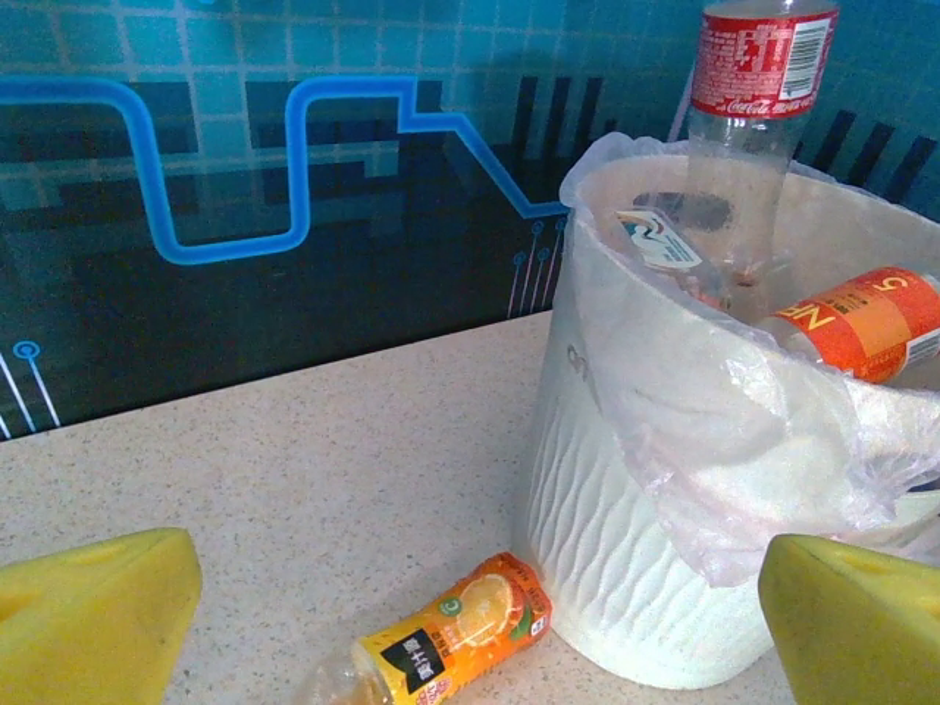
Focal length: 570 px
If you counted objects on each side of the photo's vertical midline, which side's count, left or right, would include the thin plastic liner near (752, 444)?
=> right
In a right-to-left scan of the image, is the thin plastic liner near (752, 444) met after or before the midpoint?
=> before
